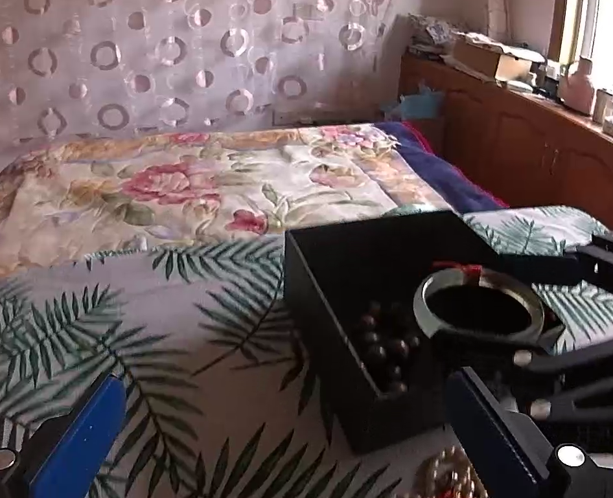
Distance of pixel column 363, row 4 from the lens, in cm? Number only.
180.0
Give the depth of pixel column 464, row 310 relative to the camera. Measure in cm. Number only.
21.6
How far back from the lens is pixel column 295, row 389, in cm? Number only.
21.4
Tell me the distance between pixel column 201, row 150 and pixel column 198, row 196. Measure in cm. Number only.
32.5
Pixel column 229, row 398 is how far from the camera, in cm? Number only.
20.5
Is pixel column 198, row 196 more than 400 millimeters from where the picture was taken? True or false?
true
